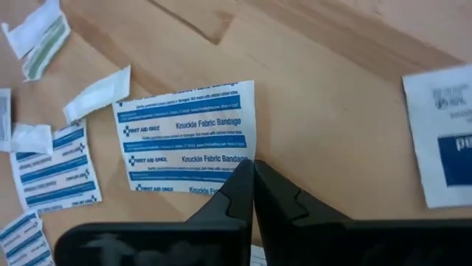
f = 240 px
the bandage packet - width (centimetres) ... 5.5
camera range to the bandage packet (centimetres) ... 13.1
